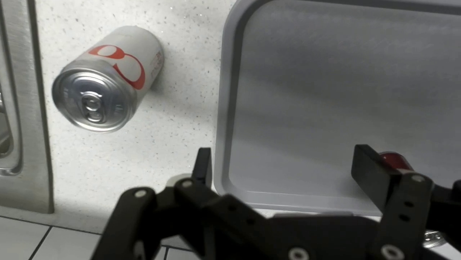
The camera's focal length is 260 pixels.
For the can located at (103, 82), the width is 5.7cm.
